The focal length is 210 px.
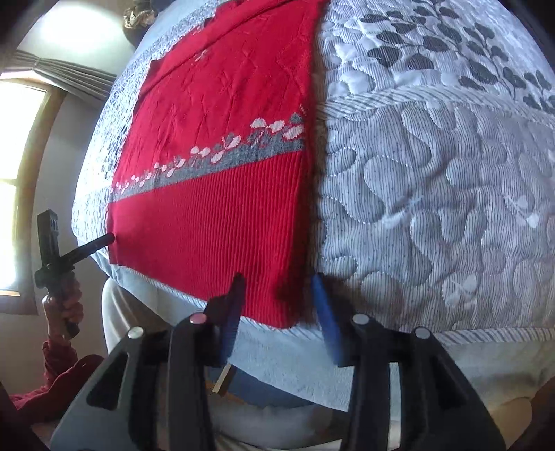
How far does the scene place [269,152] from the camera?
0.466 ft

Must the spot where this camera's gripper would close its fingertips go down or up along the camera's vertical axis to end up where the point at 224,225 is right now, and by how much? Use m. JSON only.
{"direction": "up", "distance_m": 0.039}

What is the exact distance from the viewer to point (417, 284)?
9.5 centimetres

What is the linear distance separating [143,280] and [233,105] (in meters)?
0.27

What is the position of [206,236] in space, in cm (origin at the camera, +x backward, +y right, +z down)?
(-17.1, -6.0, 0.7)

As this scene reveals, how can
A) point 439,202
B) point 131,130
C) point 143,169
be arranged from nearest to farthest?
point 439,202 < point 143,169 < point 131,130

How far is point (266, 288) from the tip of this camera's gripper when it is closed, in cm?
1.2

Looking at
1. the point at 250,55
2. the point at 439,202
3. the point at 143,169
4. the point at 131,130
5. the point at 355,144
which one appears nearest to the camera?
the point at 439,202

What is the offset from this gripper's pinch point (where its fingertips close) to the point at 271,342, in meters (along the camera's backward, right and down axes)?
(-0.027, -0.007, 0.056)

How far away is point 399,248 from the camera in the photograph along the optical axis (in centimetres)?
10.2

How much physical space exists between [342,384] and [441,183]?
15.0 centimetres

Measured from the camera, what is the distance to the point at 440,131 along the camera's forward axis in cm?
8.7

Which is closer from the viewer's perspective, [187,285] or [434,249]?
[434,249]

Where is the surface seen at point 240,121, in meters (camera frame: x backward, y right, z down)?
(-0.163, -0.032, -0.090)

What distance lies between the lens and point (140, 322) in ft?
1.09

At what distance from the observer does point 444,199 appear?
0.289 feet

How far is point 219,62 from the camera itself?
8.27 inches

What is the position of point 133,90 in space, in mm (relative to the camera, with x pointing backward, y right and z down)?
(-431, -436, -415)

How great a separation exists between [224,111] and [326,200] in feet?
0.44

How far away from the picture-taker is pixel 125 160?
309 mm

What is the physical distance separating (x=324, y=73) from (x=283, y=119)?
53mm

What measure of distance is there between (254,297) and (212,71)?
0.27 meters

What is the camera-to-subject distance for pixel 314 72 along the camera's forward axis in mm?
133

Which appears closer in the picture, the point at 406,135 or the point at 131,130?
the point at 406,135

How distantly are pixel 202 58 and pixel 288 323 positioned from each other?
381 mm

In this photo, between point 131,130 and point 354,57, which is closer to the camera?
point 354,57

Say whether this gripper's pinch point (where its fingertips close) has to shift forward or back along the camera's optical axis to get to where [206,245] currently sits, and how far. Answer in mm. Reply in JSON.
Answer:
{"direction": "forward", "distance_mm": 42}
